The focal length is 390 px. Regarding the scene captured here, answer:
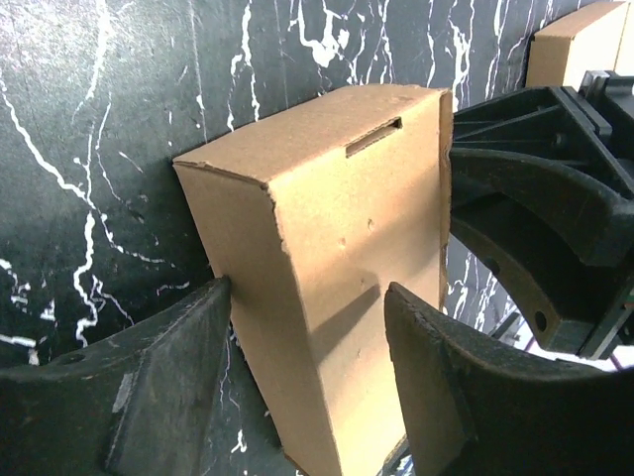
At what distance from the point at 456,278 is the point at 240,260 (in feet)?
0.89

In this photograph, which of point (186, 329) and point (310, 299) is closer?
point (186, 329)

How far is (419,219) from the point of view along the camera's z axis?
0.525ft

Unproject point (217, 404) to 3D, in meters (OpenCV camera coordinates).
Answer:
(-0.043, 0.076, 0.180)

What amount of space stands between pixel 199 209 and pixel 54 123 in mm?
48

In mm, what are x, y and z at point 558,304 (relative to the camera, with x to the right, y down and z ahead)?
(91, 23, 141)

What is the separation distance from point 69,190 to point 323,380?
10.4 centimetres

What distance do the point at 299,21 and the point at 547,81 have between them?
0.895ft

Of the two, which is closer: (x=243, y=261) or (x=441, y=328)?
(x=441, y=328)

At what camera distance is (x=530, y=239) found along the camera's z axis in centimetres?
16.6

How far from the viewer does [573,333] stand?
13.9cm

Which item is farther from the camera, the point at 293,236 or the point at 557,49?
the point at 557,49

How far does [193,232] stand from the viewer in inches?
5.78

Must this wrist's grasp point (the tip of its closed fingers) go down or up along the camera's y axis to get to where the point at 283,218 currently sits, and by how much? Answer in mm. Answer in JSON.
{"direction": "up", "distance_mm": 25}

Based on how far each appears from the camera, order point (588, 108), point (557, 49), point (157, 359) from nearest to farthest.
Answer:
point (157, 359), point (588, 108), point (557, 49)

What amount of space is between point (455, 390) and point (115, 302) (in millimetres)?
111

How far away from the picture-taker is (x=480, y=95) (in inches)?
11.38

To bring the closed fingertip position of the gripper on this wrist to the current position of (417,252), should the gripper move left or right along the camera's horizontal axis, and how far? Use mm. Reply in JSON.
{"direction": "right", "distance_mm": 48}

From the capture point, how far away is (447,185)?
167mm

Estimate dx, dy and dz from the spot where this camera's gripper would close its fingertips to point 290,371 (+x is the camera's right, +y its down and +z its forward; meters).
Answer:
(-0.006, 0.033, 0.004)

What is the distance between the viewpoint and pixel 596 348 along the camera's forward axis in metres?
0.14

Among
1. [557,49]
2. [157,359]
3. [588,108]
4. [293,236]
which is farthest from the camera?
[557,49]

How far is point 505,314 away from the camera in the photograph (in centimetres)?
52.1

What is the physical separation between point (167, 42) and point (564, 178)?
0.442 feet

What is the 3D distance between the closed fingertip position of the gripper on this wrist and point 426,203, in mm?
62

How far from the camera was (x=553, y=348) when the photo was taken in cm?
14.6

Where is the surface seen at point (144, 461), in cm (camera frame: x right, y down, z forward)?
(-3.3, 4.4, 7.7)
